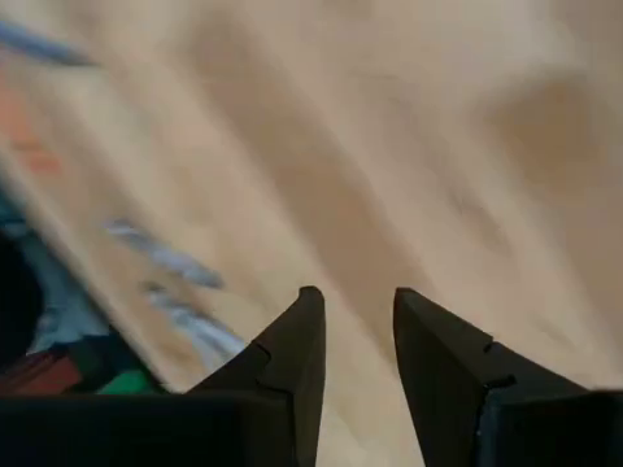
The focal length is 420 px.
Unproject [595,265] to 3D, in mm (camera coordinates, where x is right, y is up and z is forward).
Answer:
(108, -12, 155)

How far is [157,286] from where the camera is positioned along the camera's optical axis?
27.6cm

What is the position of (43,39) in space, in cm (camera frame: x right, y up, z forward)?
(-14.6, 10.5, 23.1)

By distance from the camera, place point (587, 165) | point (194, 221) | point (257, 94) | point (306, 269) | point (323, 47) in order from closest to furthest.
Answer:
point (587, 165)
point (323, 47)
point (257, 94)
point (306, 269)
point (194, 221)

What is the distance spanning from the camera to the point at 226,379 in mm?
61

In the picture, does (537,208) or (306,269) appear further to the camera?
(306,269)

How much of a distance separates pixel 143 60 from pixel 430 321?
0.193 meters

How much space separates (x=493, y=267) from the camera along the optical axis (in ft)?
0.567

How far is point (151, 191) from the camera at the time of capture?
0.796 ft

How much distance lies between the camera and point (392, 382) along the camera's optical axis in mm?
222

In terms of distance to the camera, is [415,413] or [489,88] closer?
[415,413]

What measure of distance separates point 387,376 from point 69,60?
0.791 feet

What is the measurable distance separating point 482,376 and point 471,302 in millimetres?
130

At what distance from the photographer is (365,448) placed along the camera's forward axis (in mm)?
253

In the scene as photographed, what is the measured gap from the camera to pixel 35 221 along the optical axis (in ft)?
1.010

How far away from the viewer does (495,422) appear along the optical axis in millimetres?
56

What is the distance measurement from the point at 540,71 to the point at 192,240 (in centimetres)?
19.0

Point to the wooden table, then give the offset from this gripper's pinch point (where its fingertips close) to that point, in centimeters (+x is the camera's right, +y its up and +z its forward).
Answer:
(447, 143), offset (3.8, 5.3, 5.2)
